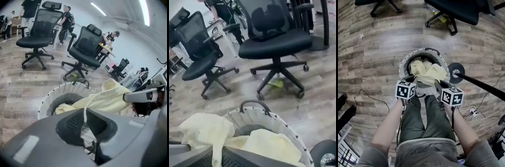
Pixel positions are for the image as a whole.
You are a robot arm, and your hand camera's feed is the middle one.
I need to know which is nearer the camera, the spot at pixel [199, 70] or the spot at pixel [201, 83]. Answer: The spot at pixel [199, 70]
What depth would a depth sensor at the camera report for the spot at pixel [197, 45], in mm? A rough figure will do. Say it as you would aloud. Answer: One thousand thirty-four millimetres
Find the depth of the spot at pixel [178, 116]. Use mm. A rough figure will do. Say it as you would aloud. Answer: One thousand twelve millimetres
What's the spatial distance between the spot at pixel [197, 45] and the spot at pixel [201, 89], in mm? A rough figure will do. Say it as you would aloud. Answer: Seven hundred twenty-one millimetres
Give me the range from the camera to the spot at pixel [253, 79]. Use mm. A rough figure will do. Say it as you would aloud. Answer: One thousand one hundred sixteen millimetres
Which has the lower depth value, the spot at pixel [201, 89] or the spot at pixel [208, 65]? Answer: The spot at pixel [208, 65]
Roughly how far is the spot at pixel [208, 65] from the spot at pixel [253, 79] in the actual scene, in mm? A rough figure will do. Say it as you would aloud. Answer: Five hundred fifty-five millimetres
